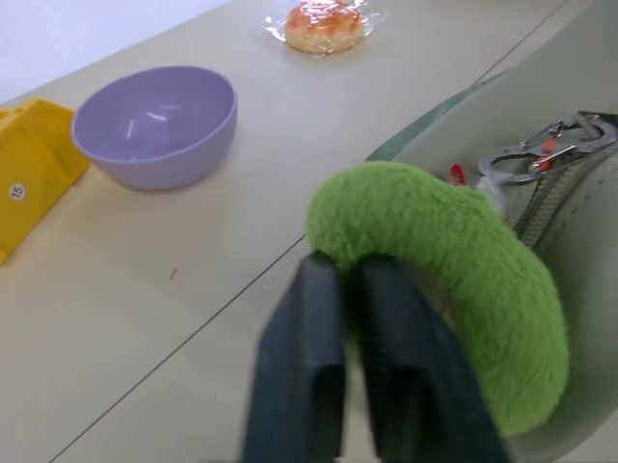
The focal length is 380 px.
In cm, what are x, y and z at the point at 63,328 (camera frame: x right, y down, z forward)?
(-16.8, 6.6, 25.8)

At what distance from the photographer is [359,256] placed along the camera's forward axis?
0.09 metres

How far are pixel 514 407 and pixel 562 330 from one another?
2.0 cm

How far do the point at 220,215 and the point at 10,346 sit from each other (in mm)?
168

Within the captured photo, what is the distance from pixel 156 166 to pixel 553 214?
0.26m

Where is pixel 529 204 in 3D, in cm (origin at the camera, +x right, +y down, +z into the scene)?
(6.2, -0.8, 10.7)

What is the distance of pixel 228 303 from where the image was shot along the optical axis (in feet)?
0.86

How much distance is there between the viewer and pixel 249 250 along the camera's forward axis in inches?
11.33

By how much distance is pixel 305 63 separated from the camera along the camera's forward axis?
0.45 meters

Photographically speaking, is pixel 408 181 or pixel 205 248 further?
pixel 205 248

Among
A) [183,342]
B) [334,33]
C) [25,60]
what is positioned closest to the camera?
[183,342]

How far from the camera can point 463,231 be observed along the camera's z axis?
81 mm

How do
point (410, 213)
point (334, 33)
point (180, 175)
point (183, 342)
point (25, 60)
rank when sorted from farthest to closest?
1. point (25, 60)
2. point (334, 33)
3. point (180, 175)
4. point (183, 342)
5. point (410, 213)

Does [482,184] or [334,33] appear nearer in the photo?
[482,184]

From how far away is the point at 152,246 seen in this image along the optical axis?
0.30 m

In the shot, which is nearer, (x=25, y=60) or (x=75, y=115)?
(x=75, y=115)

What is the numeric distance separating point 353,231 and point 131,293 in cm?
23.4

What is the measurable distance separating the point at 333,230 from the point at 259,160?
0.900 feet

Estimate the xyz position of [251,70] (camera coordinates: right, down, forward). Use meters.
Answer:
(-0.069, -0.191, 0.448)

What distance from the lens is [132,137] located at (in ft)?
1.13

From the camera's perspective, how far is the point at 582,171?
0.343ft

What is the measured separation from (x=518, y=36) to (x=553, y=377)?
1.726 ft

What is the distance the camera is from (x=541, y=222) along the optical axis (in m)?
0.11
